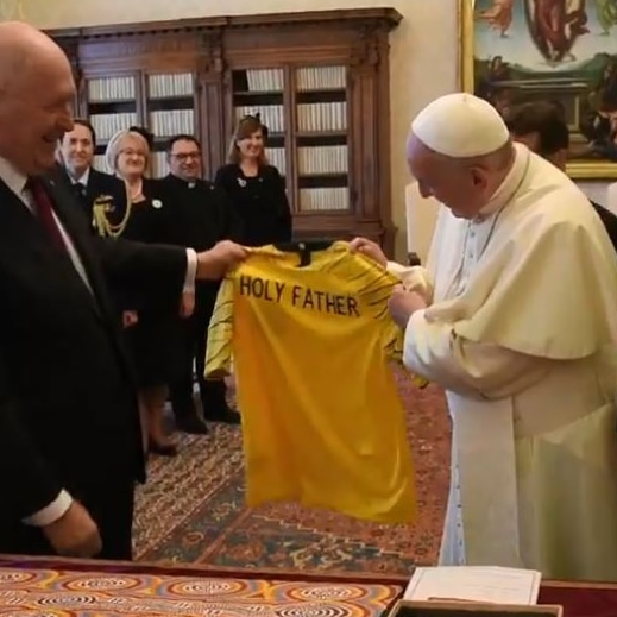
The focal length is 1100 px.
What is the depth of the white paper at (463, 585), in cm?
159.3
